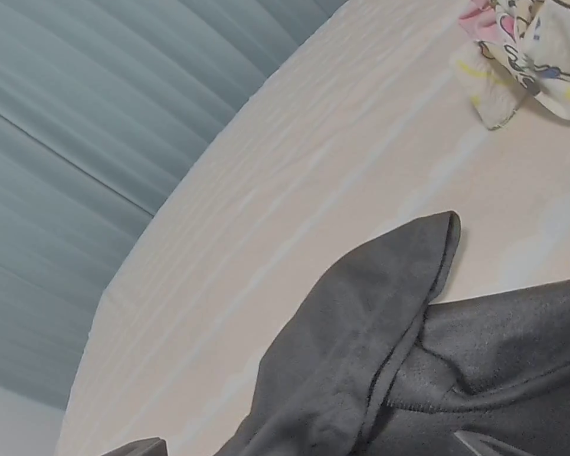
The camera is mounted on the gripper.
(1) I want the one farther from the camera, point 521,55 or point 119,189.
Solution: Point 119,189
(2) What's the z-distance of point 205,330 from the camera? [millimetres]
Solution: Approx. 268 millimetres
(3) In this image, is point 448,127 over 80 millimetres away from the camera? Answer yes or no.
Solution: Yes
